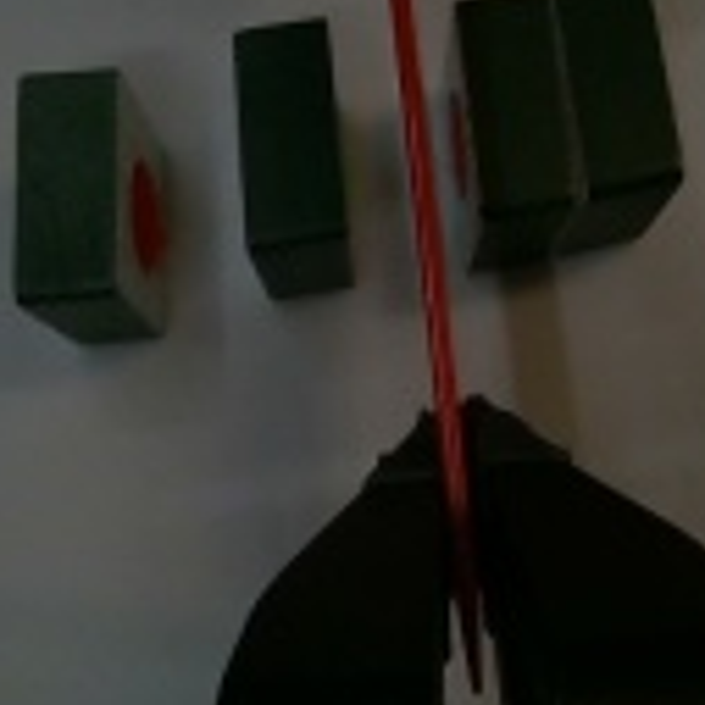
(1) Say which is more distant from the camera: the spot at pixel (x=585, y=574) or the white board seen at (x=58, y=607).
Solution: white board seen at (x=58, y=607)
(2) How much more distant than the spot at pixel (x=419, y=702) is the spot at pixel (x=191, y=58) (cm)?
Solution: 14.1
(3) Camera-to-spot at pixel (x=585, y=285) range (cm)?
Solution: 19.8
(4) I'd like to know the distance between the white board seen at (x=58, y=607) and the spot at pixel (x=585, y=574). Answer in cm.
Solution: 14.7
(5) Depth reading at the spot at pixel (x=596, y=191) (cm)?
Solution: 16.5
(6) Estimate depth: the spot at pixel (x=185, y=663). Answer in cm.
Solution: 19.5
(7) How far back from the lens is the spot at pixel (x=124, y=47) (cm)?
Solution: 21.6
